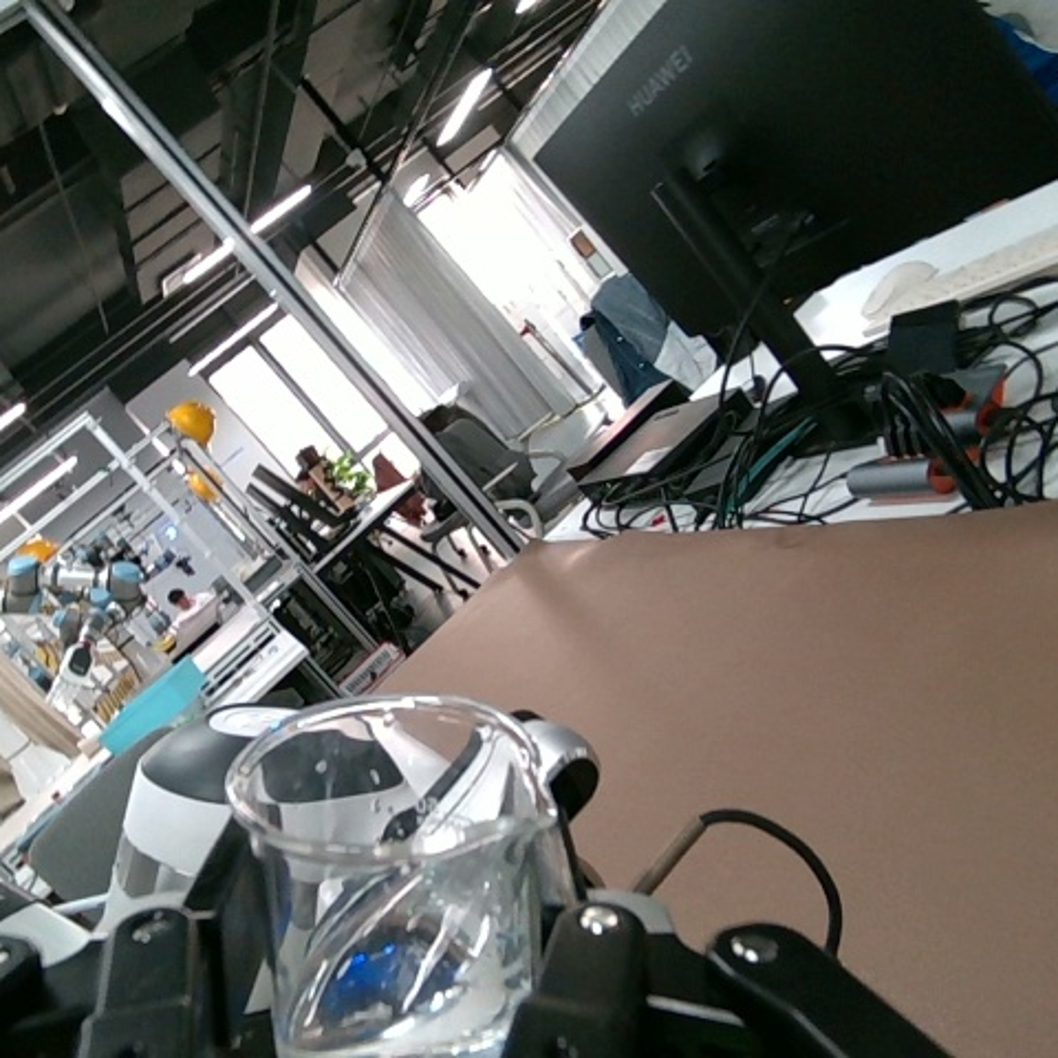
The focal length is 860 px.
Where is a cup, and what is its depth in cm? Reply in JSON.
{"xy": [395, 814], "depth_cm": 16.5}
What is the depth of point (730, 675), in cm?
65.9
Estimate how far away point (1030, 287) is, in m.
0.864
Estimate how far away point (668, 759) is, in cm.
62.7
